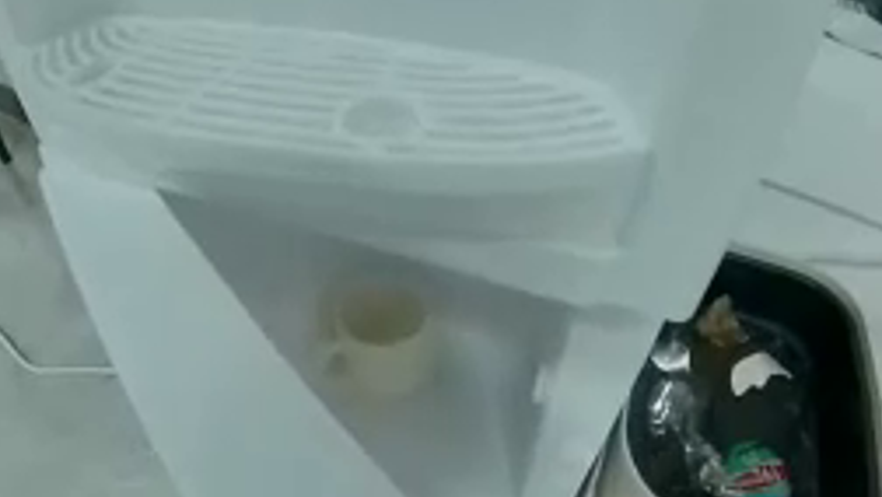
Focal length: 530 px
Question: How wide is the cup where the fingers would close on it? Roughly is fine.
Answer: Around 91 mm

